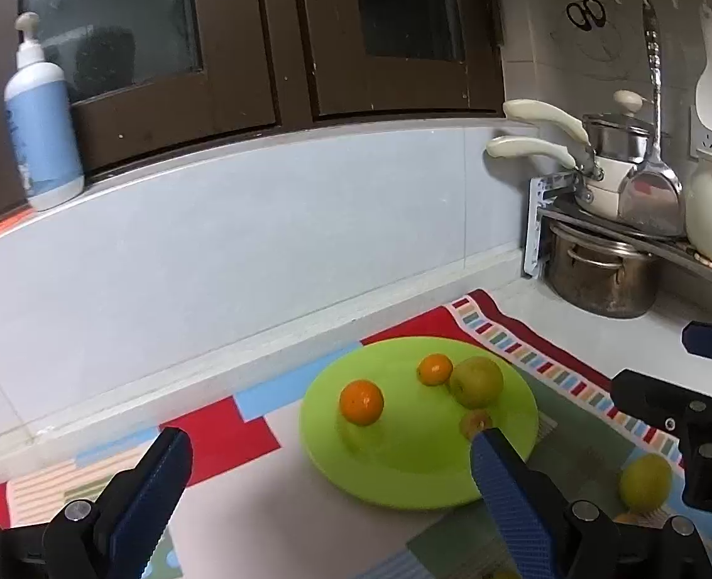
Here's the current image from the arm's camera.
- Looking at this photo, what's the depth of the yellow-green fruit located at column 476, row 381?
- ~0.329m
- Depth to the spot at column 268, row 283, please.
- ~0.386m
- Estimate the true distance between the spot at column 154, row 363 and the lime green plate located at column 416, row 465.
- ~0.268m
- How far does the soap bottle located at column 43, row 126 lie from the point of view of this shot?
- ~0.221m
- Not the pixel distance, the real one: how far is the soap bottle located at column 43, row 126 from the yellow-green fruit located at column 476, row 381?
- ~0.442m
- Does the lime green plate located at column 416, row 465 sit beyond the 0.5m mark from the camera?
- Nope
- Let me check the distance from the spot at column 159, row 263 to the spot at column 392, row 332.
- ~0.273m
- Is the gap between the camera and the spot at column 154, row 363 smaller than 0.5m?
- Yep
